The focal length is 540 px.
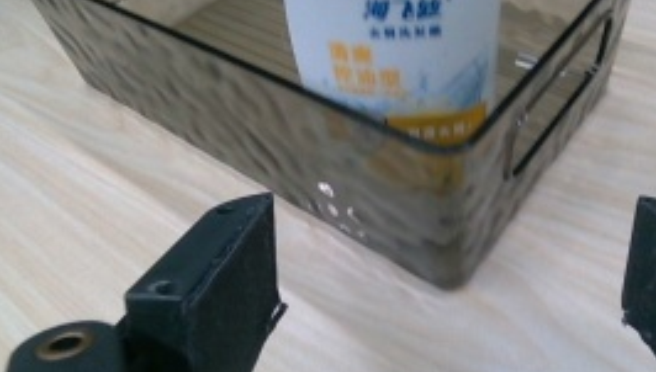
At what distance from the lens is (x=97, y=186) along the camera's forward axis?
0.272 m

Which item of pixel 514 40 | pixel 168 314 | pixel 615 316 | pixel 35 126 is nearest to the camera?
pixel 168 314

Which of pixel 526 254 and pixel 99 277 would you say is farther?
pixel 99 277

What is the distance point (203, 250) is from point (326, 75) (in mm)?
91

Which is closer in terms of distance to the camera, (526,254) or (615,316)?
(615,316)

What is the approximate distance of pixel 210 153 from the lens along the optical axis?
0.270 metres

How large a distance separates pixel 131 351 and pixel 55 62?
1.075 ft

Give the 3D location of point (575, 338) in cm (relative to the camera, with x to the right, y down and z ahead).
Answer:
(8.7, 5.4, 17.7)

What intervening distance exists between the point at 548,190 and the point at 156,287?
0.190 meters

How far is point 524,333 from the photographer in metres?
0.183

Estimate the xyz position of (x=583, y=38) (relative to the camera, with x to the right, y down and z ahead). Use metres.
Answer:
(0.091, -0.053, 0.180)

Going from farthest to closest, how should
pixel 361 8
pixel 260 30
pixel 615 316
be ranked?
pixel 260 30 > pixel 615 316 > pixel 361 8

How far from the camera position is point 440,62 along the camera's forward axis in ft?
0.471

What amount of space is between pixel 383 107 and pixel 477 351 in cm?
9.2

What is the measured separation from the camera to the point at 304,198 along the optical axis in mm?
229

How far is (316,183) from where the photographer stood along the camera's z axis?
210mm

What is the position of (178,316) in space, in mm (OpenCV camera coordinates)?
(-18, 16, 68)

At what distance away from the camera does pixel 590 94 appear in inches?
9.03

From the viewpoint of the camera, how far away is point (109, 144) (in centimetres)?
29.1

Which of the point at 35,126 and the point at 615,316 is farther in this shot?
the point at 35,126

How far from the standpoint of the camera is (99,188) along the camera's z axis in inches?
10.65

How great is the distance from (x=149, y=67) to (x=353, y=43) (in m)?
0.131

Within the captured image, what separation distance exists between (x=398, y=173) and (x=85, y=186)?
6.90 inches
